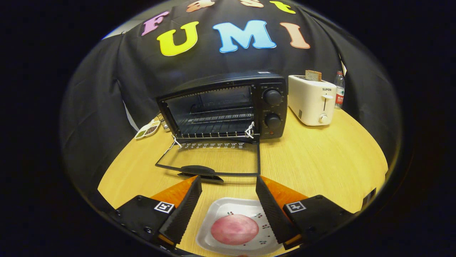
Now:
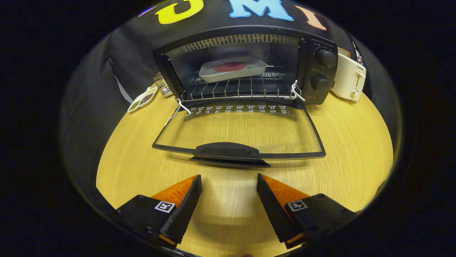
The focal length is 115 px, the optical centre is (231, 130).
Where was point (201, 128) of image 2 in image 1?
[189, 157]
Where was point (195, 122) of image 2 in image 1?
[185, 153]
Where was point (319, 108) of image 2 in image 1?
[280, 140]
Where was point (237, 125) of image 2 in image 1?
[211, 156]
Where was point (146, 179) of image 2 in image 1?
[147, 187]
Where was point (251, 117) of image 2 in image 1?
[223, 151]
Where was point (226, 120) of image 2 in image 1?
[205, 153]
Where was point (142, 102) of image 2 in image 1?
[147, 133]
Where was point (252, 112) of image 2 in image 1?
[223, 147]
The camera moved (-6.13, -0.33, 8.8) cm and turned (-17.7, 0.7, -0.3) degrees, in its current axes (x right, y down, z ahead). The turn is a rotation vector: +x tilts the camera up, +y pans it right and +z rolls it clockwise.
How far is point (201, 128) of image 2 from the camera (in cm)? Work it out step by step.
Match in image 1: (189, 157)
Lens distortion: too large to triangulate
Estimated depth ≈ 20.2 cm
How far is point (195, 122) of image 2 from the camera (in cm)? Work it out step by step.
Match in image 1: (185, 153)
Lens distortion: too large to triangulate
Estimated depth ≈ 21.3 cm
